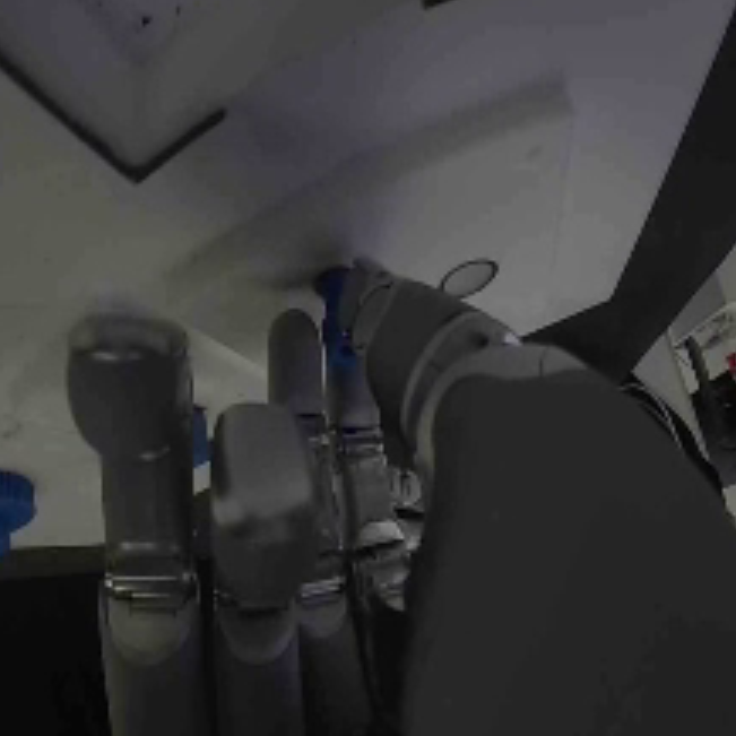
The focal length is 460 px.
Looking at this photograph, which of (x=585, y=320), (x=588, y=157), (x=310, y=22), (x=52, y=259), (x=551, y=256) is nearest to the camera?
(x=310, y=22)

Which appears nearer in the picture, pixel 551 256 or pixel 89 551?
pixel 551 256

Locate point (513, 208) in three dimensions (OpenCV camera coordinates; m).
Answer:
(0.043, -0.040, 0.132)

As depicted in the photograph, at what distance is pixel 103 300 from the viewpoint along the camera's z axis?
4.43 inches

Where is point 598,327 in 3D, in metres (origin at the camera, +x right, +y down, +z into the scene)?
(0.150, -0.025, 0.277)

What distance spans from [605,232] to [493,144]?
0.087 meters

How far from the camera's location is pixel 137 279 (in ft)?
0.366

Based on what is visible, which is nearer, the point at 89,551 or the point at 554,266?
the point at 554,266

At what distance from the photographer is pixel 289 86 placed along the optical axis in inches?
3.27

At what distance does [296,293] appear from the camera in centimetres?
13.8

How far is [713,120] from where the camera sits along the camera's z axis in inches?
4.64

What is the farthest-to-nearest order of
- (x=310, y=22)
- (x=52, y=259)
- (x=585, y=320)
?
(x=585, y=320) → (x=52, y=259) → (x=310, y=22)

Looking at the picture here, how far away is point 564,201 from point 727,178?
91 millimetres

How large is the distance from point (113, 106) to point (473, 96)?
0.232 feet

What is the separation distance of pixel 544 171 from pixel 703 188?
9.6 cm

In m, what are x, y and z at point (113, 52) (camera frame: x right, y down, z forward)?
(-0.033, -0.033, 0.051)

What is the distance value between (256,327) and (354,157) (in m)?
0.062

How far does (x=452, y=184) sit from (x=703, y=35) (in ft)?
0.243

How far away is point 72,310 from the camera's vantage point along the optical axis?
0.110 metres

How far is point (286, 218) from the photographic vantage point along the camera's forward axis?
11.3 cm

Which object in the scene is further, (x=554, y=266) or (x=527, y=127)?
(x=554, y=266)

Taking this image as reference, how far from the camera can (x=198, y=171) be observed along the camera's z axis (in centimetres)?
9.4

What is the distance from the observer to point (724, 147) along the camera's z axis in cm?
13.2
